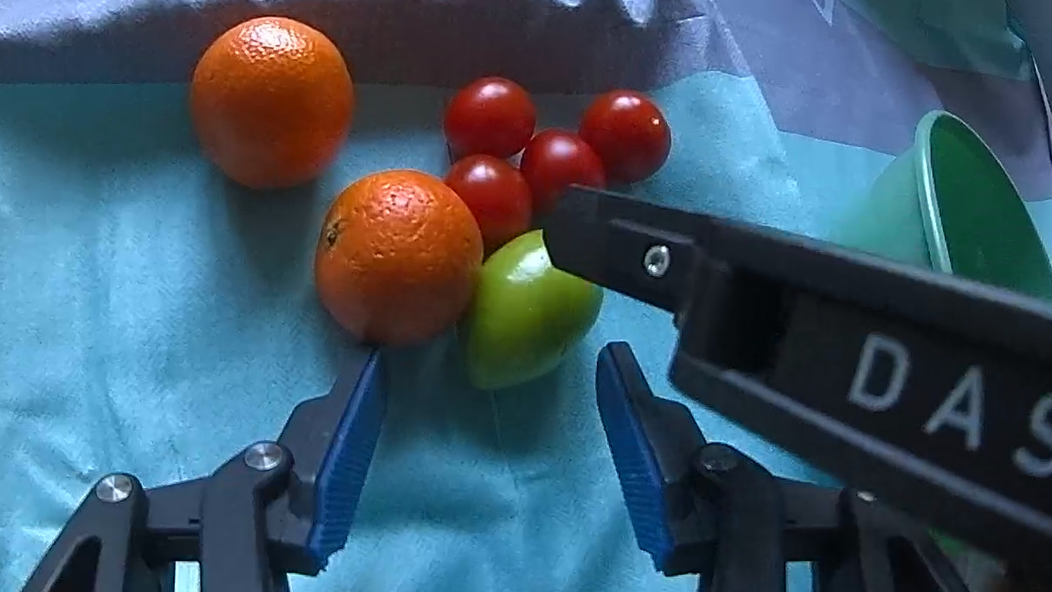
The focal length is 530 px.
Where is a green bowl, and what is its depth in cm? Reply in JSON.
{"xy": [948, 189], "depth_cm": 20.5}
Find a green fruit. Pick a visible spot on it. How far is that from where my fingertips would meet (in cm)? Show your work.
Where the fingertips would meet: at (500, 360), depth ≈ 13.1 cm
Green fruit: at (530, 310), depth ≈ 12.4 cm
Forward = object depth - fingertip depth = 12.4 - 13.1 = -0.7 cm
Right of the fingertips ≈ 0.7 cm
Down from the fingertips ≈ -1.4 cm
Distance = sqrt(forward^2 + right^2 + down^2) = sqrt((-0.7)^2 + 0.7^2 + (-1.4)^2) = 1.7 cm
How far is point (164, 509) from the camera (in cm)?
6.2
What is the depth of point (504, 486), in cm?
12.7
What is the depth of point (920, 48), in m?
0.445
